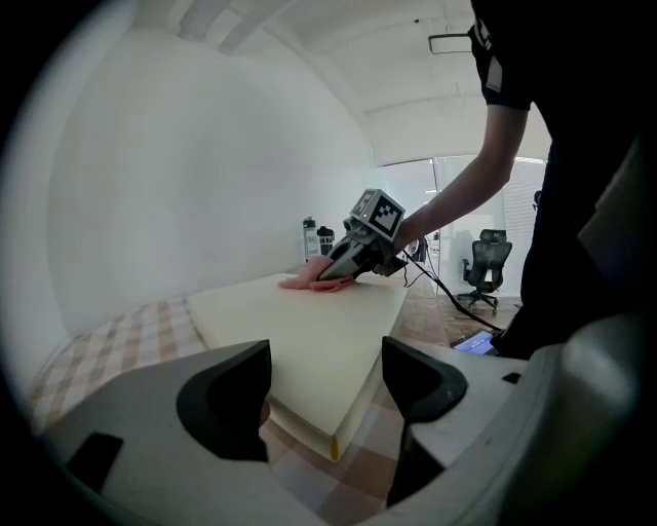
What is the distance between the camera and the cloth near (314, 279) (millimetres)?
284 mm
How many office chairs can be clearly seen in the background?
One office chair can be clearly seen in the background.
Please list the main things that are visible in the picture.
Cream board, pink cloth, checked tablecloth, grippers, person, office chair
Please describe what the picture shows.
A person in dark clothing uses a hand-held gripper to hold a pink cloth against a cream-coloured slab on a checked tablecloth in a white room.
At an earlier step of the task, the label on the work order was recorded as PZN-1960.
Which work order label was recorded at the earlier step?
PZN-1960
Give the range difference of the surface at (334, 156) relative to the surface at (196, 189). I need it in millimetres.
723 mm
